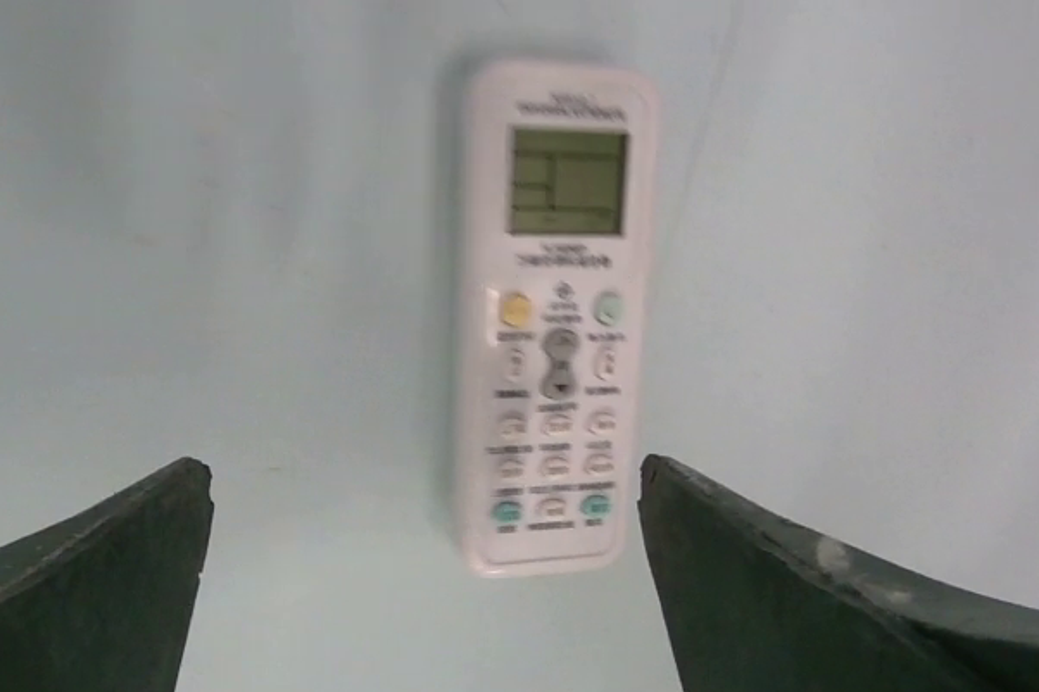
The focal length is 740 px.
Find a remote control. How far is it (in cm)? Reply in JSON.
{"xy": [560, 116], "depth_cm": 17.8}
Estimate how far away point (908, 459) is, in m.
0.249
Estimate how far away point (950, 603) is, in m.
0.078
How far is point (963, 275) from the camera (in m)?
0.238
